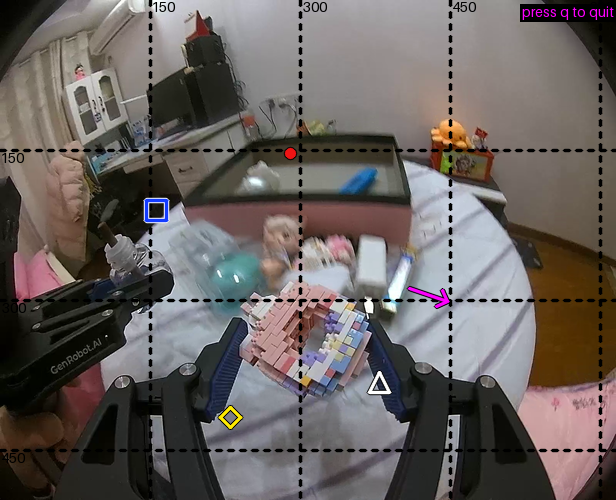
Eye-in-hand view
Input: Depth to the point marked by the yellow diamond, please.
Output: The point marked by the yellow diamond has a depth from the camera of 13.9 centimetres.
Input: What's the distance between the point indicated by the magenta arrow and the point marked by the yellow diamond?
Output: Straight-line distance, the point indicated by the magenta arrow to the point marked by the yellow diamond: 19.8 centimetres.
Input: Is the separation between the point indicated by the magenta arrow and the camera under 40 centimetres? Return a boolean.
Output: True
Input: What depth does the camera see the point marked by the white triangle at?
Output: The point marked by the white triangle has a depth from the camera of 8.6 centimetres.
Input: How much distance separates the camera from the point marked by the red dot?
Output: The range from the camera to the point marked by the red dot is 42.3 centimetres.
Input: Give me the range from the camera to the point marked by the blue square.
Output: The point marked by the blue square has a depth from the camera of 211.1 centimetres.
